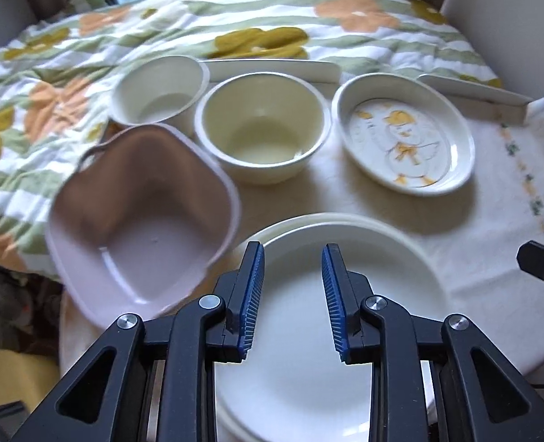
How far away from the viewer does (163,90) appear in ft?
0.924

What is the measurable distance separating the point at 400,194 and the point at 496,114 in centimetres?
27.1

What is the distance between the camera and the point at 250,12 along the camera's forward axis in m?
0.697

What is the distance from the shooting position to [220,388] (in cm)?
18.9

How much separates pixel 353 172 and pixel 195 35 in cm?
68.7

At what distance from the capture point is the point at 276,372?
194 mm

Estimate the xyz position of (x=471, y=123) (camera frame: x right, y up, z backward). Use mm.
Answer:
(285, 131, -303)

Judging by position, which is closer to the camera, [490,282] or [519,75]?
[490,282]

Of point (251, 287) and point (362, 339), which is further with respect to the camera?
point (251, 287)

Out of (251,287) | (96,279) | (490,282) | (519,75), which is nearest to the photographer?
(251,287)

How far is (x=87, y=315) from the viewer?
0.498ft

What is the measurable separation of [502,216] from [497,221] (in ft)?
0.046

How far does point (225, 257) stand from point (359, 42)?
0.750 metres

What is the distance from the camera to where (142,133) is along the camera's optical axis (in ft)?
0.715

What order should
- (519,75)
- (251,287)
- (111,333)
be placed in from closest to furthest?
(111,333) < (251,287) < (519,75)

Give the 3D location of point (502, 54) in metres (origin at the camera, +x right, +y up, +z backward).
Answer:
(0.891, 0.607, -0.635)

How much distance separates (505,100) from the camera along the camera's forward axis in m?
0.299

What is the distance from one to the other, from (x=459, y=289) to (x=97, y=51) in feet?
3.304

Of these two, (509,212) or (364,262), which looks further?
(509,212)

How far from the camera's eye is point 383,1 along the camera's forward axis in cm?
73.5

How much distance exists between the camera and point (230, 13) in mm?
700

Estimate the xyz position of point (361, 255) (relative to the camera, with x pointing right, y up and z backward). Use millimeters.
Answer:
(68, -28, -206)
